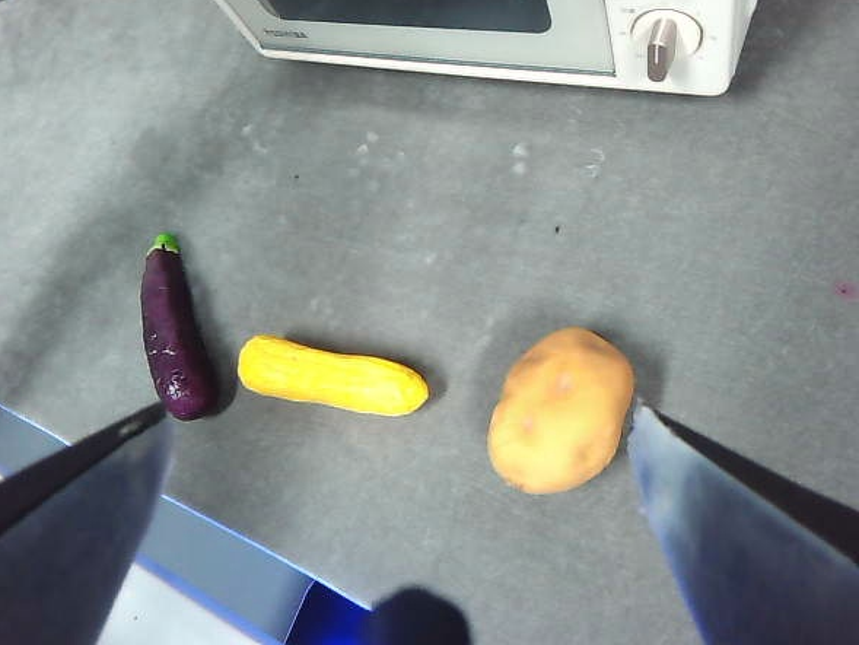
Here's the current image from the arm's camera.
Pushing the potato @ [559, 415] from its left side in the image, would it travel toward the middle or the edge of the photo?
the edge
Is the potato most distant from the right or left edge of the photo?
left
